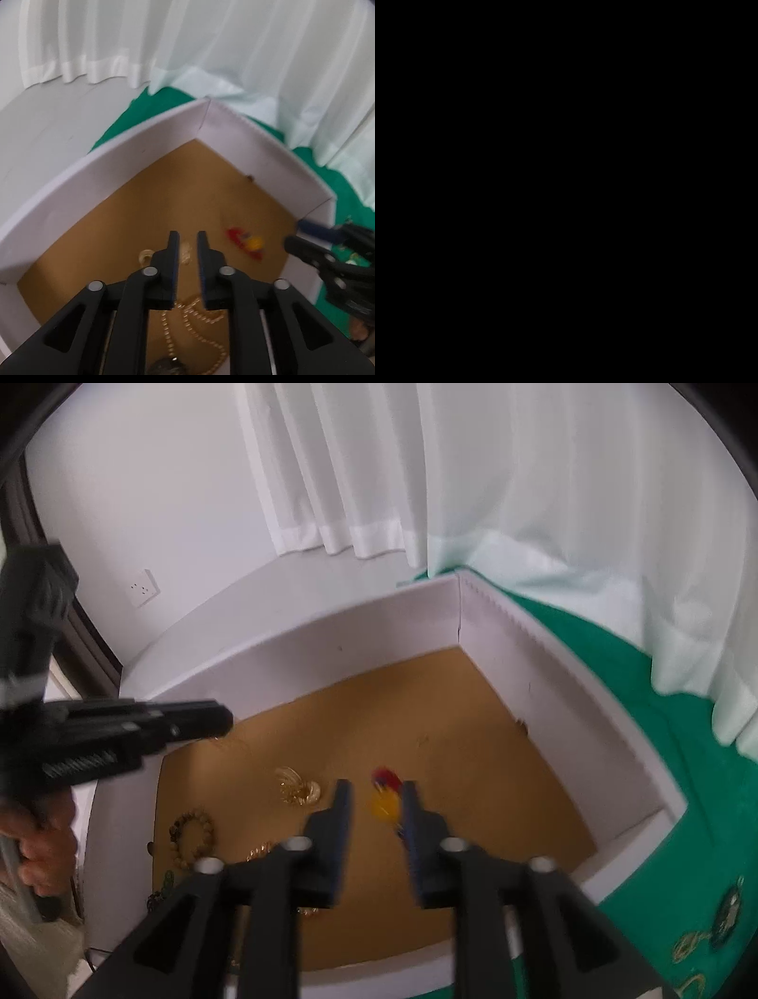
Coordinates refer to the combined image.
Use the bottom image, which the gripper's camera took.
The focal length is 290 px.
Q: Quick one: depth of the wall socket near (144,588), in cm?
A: 57.9 centimetres
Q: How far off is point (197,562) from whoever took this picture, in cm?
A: 65.8 centimetres
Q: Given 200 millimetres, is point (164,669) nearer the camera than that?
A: no
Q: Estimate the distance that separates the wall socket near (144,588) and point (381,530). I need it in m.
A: 0.671 metres
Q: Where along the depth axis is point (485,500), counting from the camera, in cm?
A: 35.6 centimetres
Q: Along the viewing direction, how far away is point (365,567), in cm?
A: 60.6 centimetres
